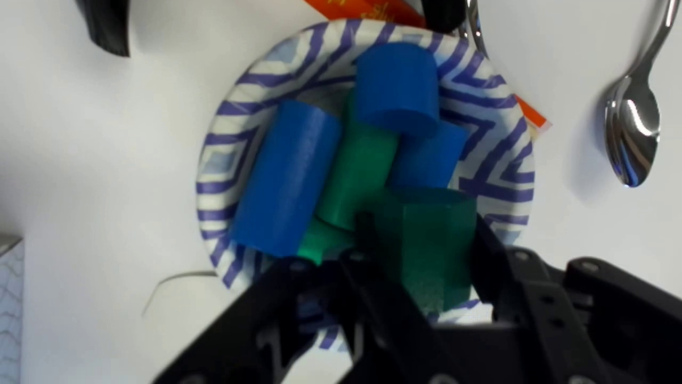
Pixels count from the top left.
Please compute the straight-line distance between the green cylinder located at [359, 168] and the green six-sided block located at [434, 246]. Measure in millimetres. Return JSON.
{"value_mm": 47}
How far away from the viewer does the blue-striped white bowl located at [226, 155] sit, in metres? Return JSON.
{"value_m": 0.158}
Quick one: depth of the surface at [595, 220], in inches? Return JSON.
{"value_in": 9.5}
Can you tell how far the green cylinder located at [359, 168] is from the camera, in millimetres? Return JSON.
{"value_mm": 165}
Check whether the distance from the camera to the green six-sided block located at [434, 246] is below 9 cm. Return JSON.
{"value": false}
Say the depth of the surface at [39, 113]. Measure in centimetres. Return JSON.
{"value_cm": 17.5}
